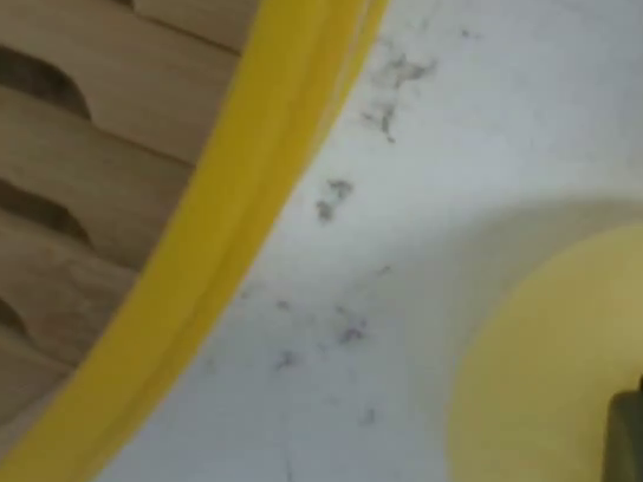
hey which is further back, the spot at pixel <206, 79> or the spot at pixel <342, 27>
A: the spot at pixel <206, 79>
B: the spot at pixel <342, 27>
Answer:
A
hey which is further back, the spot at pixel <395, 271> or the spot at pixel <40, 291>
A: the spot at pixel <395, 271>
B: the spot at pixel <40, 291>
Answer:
A
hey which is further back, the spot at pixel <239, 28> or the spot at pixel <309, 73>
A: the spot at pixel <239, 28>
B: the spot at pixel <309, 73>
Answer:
A
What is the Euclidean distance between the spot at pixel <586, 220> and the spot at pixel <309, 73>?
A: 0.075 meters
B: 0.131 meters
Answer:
A
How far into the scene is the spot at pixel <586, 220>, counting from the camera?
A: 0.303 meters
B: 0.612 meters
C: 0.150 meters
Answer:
C
